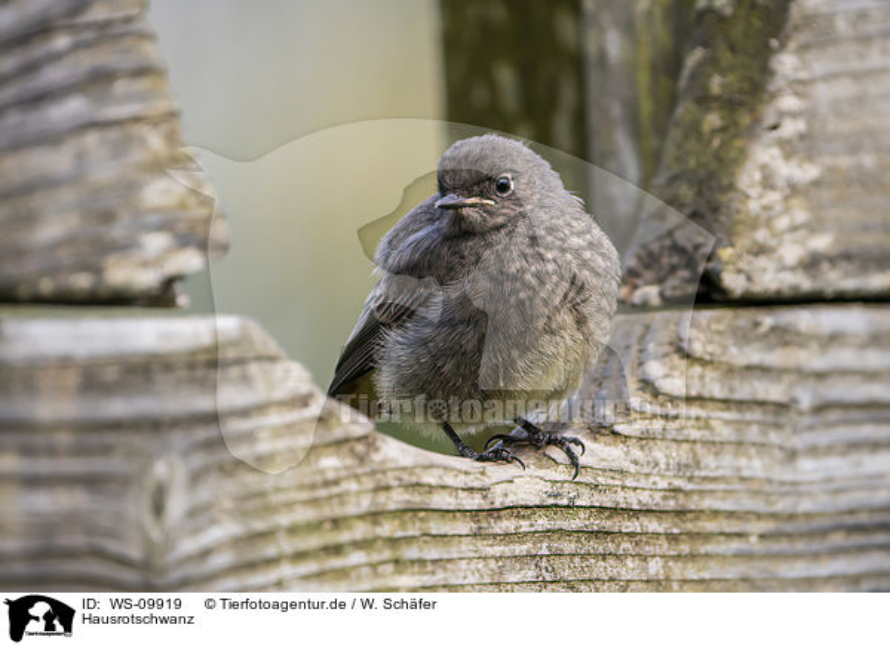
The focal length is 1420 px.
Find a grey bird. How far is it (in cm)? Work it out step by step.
Position in the image: (485, 301)
Endpoints: (435, 428), (542, 159)
Apparent size = √((542 − 435)² + (428 − 159)²) = 289 px
True size ≈ 7.0 cm
Depth = focal length × true size ÷ apparent size = 1420 × 7.0 ÷ 289 = 34.4 cm
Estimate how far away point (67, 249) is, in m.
0.259
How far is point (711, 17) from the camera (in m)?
0.363
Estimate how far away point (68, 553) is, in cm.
25.5
